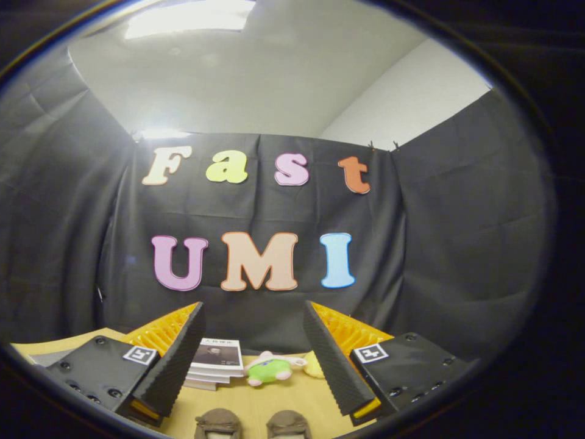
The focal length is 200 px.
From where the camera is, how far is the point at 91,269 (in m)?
0.600

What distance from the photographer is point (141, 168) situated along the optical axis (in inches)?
37.93

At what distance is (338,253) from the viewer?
96.9 cm

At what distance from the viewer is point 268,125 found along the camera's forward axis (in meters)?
2.211

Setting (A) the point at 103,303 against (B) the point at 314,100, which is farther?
(B) the point at 314,100

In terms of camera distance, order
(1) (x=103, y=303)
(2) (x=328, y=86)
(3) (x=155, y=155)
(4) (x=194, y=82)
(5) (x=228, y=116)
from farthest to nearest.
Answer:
(5) (x=228, y=116) > (2) (x=328, y=86) > (4) (x=194, y=82) > (3) (x=155, y=155) > (1) (x=103, y=303)

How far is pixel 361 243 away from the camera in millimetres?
1015

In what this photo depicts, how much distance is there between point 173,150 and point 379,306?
160.4 cm

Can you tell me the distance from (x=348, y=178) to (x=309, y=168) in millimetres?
238

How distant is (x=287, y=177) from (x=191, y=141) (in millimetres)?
690

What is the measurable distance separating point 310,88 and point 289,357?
94.89 inches

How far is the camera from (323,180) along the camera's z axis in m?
1.116

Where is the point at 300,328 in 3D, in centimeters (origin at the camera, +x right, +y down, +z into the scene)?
(5.7, 58.0, 80.5)

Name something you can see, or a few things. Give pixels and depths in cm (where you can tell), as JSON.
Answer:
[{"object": "light wooden desk", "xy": [267, 400]}, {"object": "pale ceiling", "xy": [255, 78], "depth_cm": 148.5}, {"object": "bright light panel", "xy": [187, 17]}]

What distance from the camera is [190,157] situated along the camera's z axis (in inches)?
41.34

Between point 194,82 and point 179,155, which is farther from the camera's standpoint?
point 194,82

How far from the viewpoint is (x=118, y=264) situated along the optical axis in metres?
0.721

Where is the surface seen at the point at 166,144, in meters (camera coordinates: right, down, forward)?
(-0.814, -0.592, 1.052)
